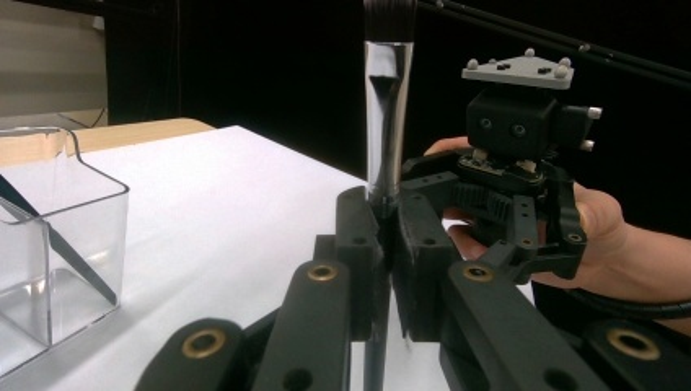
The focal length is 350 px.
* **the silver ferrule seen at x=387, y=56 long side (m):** 0.042
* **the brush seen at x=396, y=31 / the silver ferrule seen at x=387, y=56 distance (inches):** 0.2
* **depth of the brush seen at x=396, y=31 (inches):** 2.8
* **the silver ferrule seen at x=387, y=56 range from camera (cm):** 7.3
